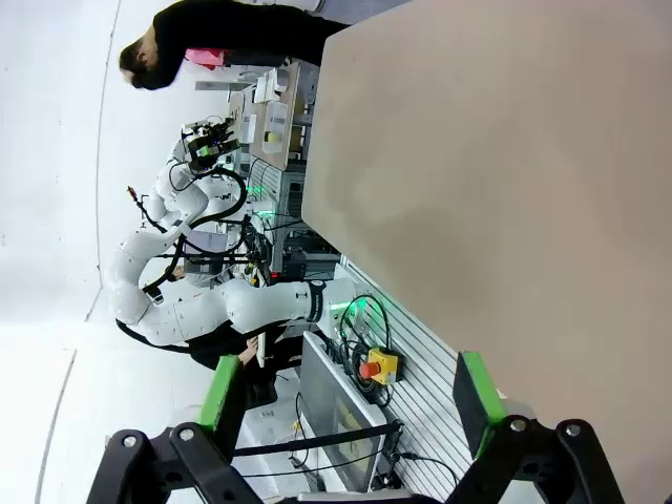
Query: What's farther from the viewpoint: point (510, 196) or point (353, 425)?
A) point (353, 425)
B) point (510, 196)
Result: A
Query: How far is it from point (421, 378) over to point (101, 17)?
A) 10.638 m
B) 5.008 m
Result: B
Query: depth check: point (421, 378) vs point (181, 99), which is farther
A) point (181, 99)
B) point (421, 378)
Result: A
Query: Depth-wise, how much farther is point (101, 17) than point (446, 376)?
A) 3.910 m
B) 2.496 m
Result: B
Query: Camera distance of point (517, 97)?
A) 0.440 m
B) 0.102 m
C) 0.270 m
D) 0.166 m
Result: A
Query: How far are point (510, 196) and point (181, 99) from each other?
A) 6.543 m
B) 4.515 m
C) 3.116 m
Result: B
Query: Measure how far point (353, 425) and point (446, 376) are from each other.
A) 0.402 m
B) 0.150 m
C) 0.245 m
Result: A
